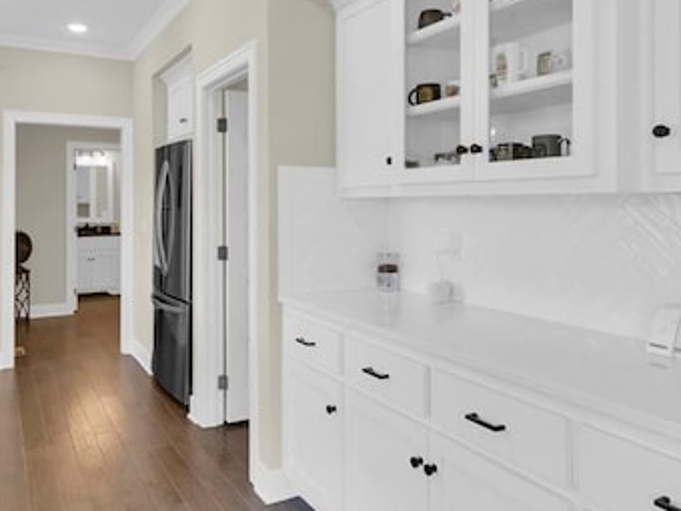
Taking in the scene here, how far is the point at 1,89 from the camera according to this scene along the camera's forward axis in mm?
4669

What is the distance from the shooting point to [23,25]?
14.4 ft

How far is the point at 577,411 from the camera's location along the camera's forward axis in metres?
1.49

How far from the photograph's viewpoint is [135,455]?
10.9ft

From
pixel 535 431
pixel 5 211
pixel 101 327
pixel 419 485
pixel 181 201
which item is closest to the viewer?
pixel 535 431

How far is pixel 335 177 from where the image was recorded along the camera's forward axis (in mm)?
2889

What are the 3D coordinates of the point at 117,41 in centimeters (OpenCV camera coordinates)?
(-192, -184, 488)

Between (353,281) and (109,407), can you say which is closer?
(353,281)

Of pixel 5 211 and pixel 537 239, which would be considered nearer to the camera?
pixel 537 239

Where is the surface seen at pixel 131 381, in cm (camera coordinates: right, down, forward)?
(-161, 95, 463)

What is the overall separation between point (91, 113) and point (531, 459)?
4.70m

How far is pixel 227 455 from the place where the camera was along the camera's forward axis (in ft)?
11.1

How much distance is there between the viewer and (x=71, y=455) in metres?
3.27

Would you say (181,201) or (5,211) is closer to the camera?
(181,201)

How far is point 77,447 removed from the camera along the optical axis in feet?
11.1

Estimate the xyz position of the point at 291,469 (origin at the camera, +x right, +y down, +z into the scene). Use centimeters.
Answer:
(-23, 95, 284)

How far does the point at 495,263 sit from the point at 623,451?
1134 mm

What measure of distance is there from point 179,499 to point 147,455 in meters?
0.54

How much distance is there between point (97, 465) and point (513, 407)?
2.39 m

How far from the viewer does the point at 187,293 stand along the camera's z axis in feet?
13.0

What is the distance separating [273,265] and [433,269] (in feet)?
2.36

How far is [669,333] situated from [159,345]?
3.51m

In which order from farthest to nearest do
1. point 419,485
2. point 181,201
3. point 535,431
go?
point 181,201
point 419,485
point 535,431
